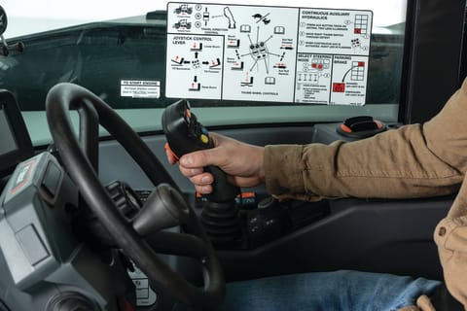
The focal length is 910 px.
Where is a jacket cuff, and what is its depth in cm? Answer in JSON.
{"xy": [283, 169], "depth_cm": 146.9}
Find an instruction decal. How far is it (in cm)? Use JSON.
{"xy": [140, 88], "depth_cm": 169.4}
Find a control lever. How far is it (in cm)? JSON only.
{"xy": [223, 190], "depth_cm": 147.8}
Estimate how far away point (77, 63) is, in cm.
165.8
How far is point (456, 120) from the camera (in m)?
1.365
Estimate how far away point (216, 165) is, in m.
1.430
